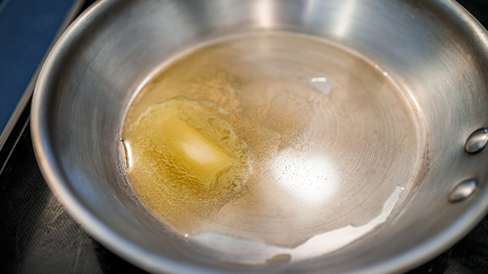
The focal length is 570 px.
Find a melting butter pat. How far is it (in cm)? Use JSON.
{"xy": [184, 161], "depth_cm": 28.9}
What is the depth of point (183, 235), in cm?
26.8
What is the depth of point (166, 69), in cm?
33.8
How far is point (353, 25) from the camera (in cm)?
34.5
